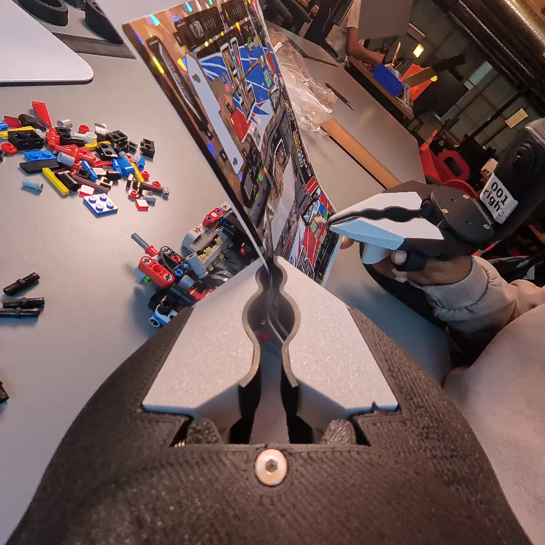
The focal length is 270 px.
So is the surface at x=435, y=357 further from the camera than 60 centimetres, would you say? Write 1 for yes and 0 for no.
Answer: 0
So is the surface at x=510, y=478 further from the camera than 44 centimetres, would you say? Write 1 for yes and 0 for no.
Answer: 0
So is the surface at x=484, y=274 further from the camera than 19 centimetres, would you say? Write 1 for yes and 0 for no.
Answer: 1
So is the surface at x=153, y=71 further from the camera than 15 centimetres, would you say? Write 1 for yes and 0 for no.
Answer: 0
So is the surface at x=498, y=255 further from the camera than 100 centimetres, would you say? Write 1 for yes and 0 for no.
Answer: 1
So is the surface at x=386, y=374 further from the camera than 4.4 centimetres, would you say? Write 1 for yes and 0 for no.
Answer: 1
